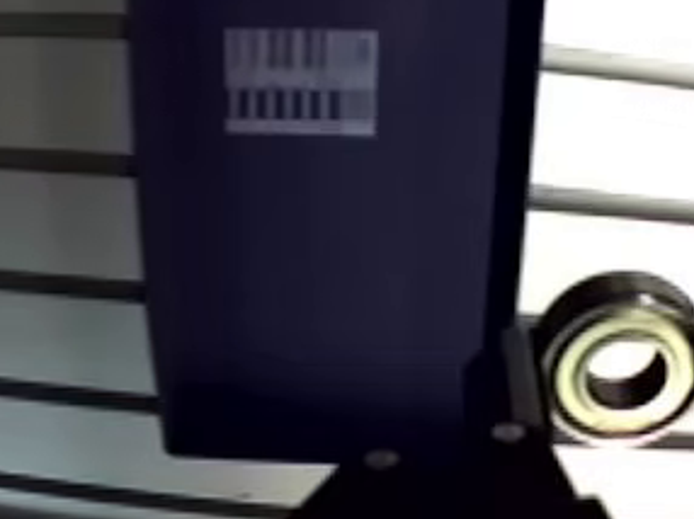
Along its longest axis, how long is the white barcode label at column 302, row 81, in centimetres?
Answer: It's about 5.1 cm long.
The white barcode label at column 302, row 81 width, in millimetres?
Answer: Looks like 36 mm.
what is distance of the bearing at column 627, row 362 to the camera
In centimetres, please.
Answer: Maybe 17.8 cm.
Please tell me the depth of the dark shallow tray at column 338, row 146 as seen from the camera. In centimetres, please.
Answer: Estimated at 30.9 cm.
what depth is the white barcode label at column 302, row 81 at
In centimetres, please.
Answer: It's about 29.8 cm away.
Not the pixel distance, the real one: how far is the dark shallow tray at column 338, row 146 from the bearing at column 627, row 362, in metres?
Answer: Straight line: 0.161 m.
